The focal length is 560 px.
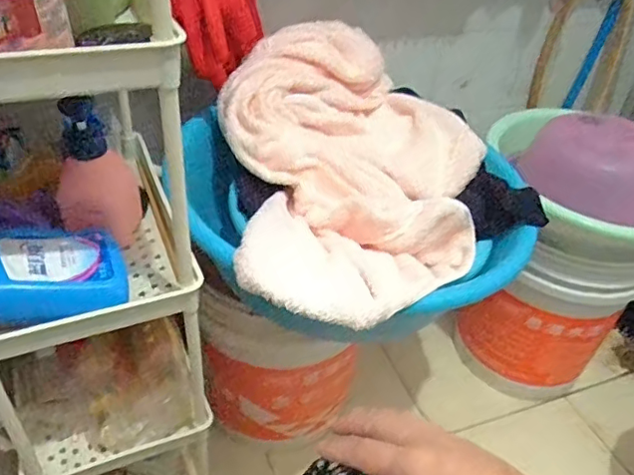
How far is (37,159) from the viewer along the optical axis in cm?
59.7

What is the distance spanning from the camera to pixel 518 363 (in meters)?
1.039

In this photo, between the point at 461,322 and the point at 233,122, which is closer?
the point at 233,122

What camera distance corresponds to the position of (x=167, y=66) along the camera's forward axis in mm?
385

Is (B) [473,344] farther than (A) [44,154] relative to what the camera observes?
Yes

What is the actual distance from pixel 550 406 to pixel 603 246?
1.350 feet

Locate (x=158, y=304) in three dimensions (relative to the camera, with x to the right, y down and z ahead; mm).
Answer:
(-147, 62, 514)

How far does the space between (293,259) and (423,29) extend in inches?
25.74

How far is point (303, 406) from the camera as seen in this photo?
880mm

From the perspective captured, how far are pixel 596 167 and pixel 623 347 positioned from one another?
21.11 inches

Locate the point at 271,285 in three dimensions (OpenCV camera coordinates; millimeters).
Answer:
(-40, 43, 495)

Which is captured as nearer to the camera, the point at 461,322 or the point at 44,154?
the point at 44,154

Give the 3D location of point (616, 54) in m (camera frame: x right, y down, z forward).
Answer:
(0.603, -0.368, 1.121)

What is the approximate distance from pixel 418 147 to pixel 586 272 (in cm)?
35.9

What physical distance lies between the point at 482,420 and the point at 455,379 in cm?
9.2

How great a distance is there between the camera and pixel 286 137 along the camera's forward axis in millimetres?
710

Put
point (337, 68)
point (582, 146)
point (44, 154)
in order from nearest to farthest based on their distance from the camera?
point (44, 154) < point (337, 68) < point (582, 146)

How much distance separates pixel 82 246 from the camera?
0.510 meters

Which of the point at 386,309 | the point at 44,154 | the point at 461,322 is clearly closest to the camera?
the point at 386,309

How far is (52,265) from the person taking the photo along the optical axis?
1.583ft

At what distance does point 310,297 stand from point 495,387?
76.8cm

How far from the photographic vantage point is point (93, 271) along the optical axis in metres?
0.495

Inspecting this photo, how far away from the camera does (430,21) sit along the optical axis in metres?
1.016
